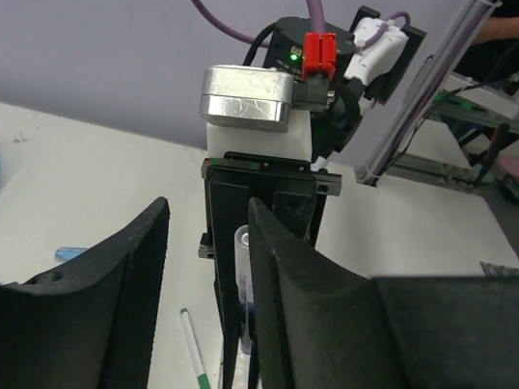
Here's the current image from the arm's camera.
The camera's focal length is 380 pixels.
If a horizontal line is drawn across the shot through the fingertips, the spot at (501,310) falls below it.
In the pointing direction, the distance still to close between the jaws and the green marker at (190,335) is 86 mm.
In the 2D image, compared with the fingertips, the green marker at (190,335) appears lower.
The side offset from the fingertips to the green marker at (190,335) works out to 39 mm left.
